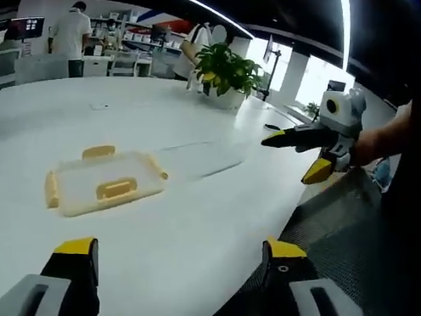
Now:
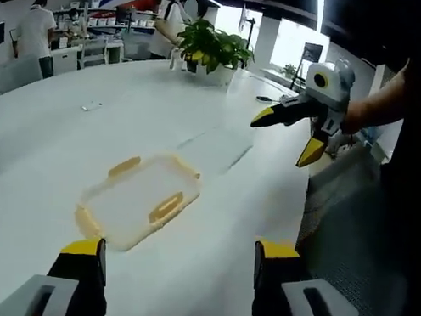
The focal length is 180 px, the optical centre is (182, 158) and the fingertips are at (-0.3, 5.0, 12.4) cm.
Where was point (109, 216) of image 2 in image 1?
[70, 187]
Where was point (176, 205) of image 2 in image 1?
[128, 191]
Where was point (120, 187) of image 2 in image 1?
[93, 169]
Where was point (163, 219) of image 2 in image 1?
[112, 200]
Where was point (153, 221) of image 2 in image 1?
[100, 198]
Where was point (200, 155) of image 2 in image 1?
[179, 161]
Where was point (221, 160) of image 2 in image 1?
[197, 168]
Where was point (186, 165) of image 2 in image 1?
[156, 164]
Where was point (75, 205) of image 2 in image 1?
[49, 173]
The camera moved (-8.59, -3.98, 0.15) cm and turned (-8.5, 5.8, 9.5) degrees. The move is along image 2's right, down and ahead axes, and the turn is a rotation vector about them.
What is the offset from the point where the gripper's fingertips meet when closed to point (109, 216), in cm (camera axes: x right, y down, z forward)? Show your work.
Match in image 1: (70, 187)
Lens distortion: too large to triangulate
Depth by eye ~ 22.4 cm
Right of the camera ~ -10.1 cm
Down from the camera ~ 7.9 cm
From the fingertips = (right, down, depth) - fingertips = (-10.1, 7.9, 22.4) - (-0.3, 5.0, 12.4) = (-9.8, 2.9, 10.0) cm
Would the fingertips close on that exact spot? no
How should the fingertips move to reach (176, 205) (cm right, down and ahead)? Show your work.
Match in image 1: (128, 191)
Lens distortion: small
With the camera's turn undone = (128, 191) rotated by (8.5, -5.8, -9.5) degrees = (113, 175)
Shift in x = 113 - 176 = -63 px
Pixels from centre = 113 - 182 = -69 px
Depth = (focal length * move right - pixels from centre * move ahead) / shift = (180 * (-8.59) - (-69) * 0.15) / (-63) = (-1546.2 - (-10.35)) / (-63) = -1535.85 / (-63) = 24.4 cm
Right of the camera ~ -0.9 cm
Down from the camera ~ 6.6 cm
From the fingertips = (right, down, depth) - fingertips = (-0.9, 6.6, 24.4) - (-0.3, 5.0, 12.4) = (-0.6, 1.6, 12.0) cm
Would the fingertips close on that exact spot? no
